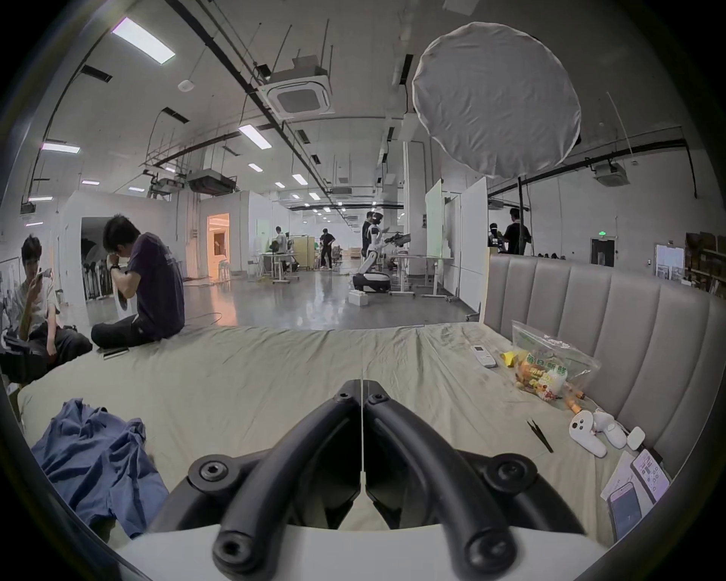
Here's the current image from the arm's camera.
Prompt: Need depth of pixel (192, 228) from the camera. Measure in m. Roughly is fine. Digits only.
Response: 5.57

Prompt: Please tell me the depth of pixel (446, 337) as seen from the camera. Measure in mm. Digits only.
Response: 840

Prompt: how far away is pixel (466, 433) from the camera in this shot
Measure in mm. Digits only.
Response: 345

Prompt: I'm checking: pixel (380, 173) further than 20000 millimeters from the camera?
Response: No.

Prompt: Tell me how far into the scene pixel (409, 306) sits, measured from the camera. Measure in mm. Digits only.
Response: 3152

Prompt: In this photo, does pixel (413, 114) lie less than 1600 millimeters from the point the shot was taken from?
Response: No.

